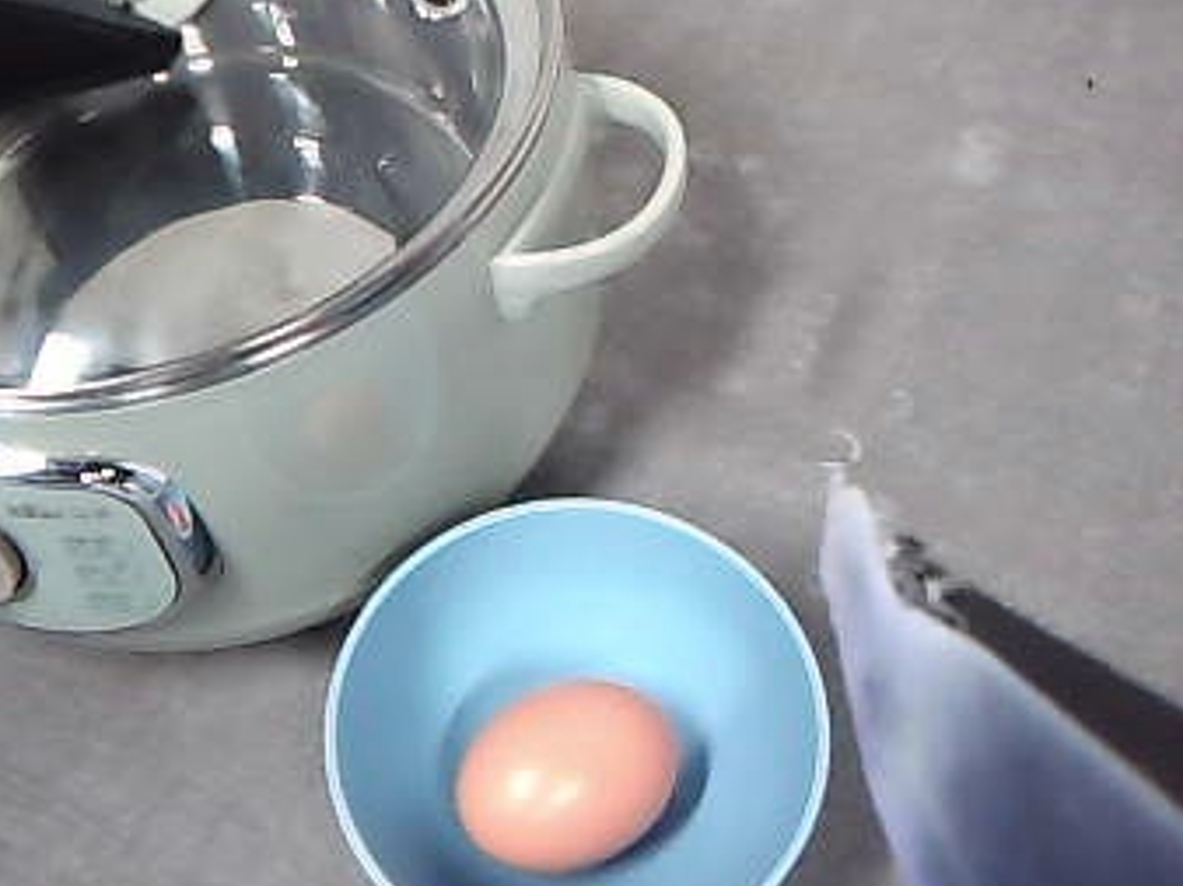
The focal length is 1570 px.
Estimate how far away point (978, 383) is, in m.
0.490
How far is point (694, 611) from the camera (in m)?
0.415
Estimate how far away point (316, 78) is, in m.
0.522
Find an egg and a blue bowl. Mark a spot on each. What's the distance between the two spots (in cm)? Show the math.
Egg: pixel (565, 772), depth ≈ 38.5 cm
Blue bowl: pixel (418, 653), depth ≈ 41.6 cm
Difference in the image plane ≈ 4.1 cm
Depth difference = 41.6 − 38.5 = 3.1 cm
Total distance = √(difference in the image plane² + depth difference²) = √(4.1² + 3.1²) = 5.1 cm
